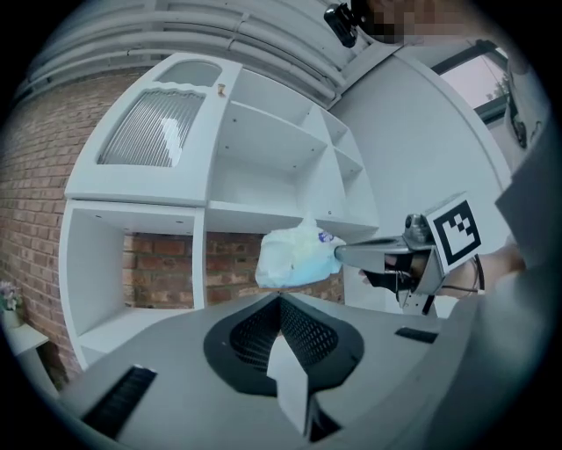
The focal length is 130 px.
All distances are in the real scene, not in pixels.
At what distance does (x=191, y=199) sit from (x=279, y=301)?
190 millimetres

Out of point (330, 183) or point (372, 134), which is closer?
point (330, 183)

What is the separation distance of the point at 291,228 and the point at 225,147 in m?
0.393

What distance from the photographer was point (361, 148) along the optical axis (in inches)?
36.01

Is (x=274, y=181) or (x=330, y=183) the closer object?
(x=330, y=183)

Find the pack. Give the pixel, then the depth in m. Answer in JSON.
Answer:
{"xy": [294, 257], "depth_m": 0.170}

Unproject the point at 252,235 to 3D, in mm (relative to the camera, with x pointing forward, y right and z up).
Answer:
(557, -124, -42)

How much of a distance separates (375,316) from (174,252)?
21.56 inches

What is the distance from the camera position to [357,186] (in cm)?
63.3

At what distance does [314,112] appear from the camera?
0.531m

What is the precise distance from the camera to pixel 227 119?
1.066 feet

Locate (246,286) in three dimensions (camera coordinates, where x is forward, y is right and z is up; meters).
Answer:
(0.499, -0.142, -0.250)

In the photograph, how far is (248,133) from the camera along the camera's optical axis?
39.1 centimetres

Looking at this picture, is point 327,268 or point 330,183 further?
point 330,183

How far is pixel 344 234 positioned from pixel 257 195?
1.587 ft

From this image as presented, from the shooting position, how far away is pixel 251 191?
1.706 ft

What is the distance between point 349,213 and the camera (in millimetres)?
667

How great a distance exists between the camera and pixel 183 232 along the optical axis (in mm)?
316
